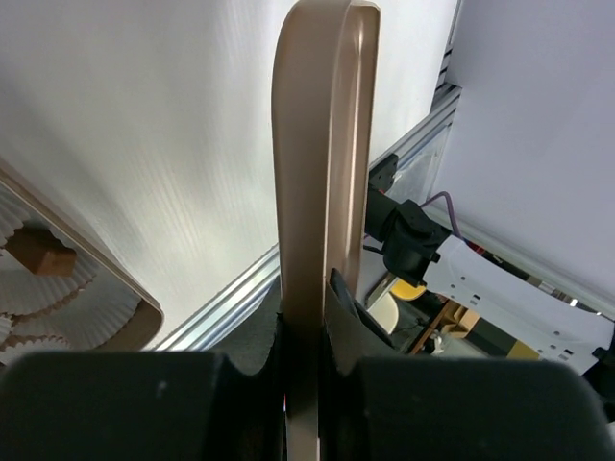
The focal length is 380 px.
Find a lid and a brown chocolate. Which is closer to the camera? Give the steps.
Lid: at (323, 145), depth ≈ 7.7 cm
Brown chocolate: at (43, 254), depth ≈ 20.2 cm
Compare the depths: 7.7 < 20.2
Closer to the camera: lid
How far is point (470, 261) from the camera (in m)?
0.454
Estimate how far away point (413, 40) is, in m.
0.455
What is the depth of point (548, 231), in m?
0.726
